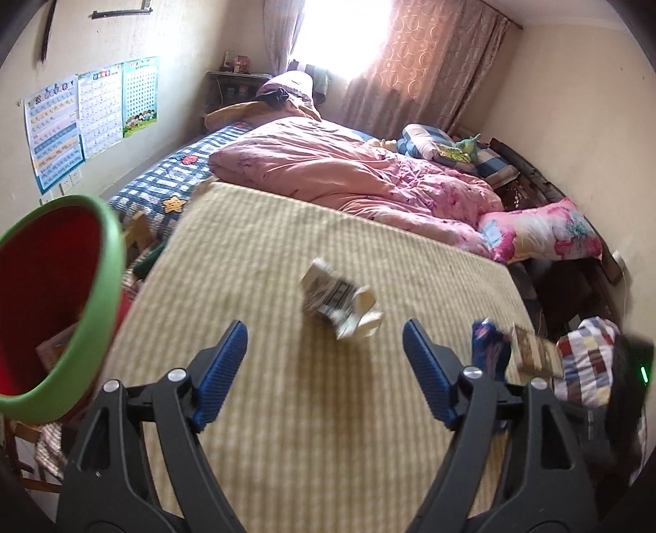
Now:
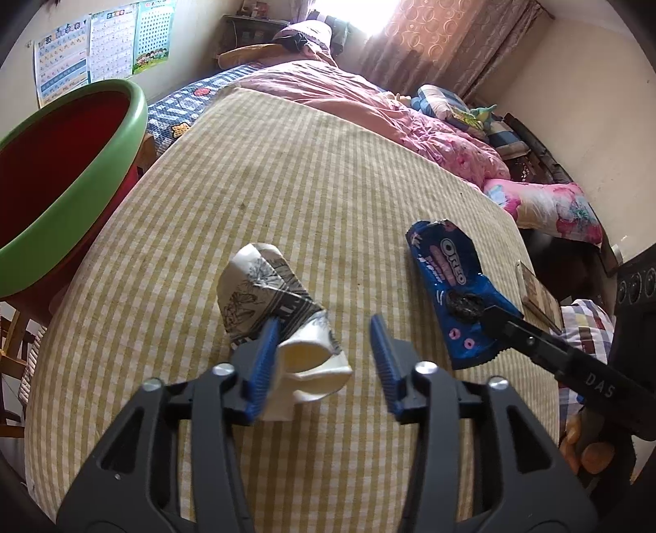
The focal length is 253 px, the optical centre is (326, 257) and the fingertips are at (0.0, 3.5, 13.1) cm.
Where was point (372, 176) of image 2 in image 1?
[354, 279]
